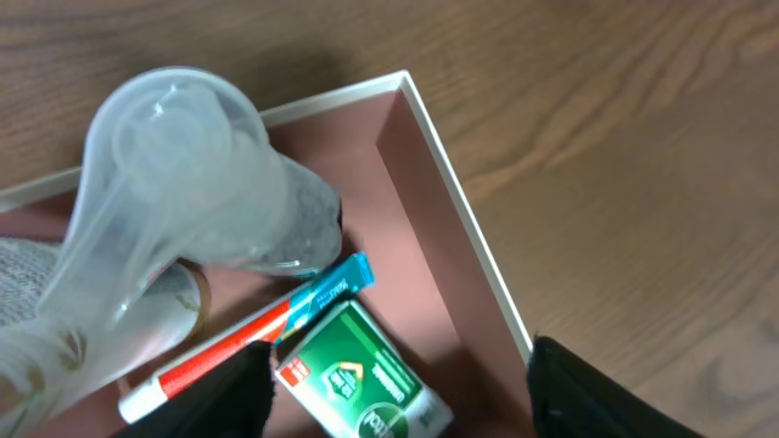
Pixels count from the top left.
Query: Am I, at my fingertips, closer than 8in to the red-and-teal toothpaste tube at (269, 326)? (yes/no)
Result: Yes
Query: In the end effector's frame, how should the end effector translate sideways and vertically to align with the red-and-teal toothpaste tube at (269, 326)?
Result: Left: 2.6in, then down: 2.8in
